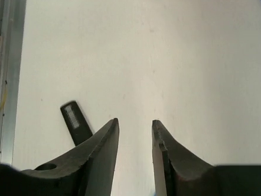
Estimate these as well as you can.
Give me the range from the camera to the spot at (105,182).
Roughly 11.0 cm from the viewpoint.
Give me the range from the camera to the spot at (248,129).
Roughly 29.8 cm from the viewpoint.
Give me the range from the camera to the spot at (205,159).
Roughly 29.3 cm from the viewpoint.
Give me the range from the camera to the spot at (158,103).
Roughly 32.1 cm from the viewpoint.
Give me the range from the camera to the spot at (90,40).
Roughly 36.0 cm from the viewpoint.
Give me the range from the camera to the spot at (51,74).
Roughly 35.0 cm from the viewpoint.
